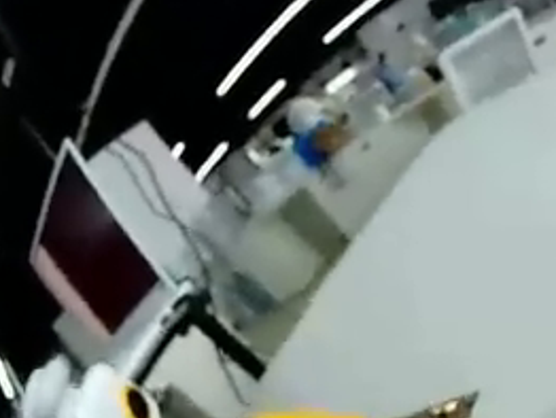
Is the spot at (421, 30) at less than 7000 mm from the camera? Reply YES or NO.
YES

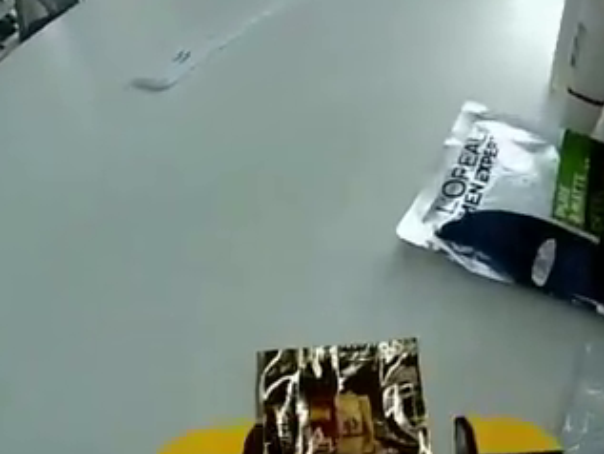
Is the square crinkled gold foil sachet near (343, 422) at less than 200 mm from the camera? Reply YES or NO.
YES

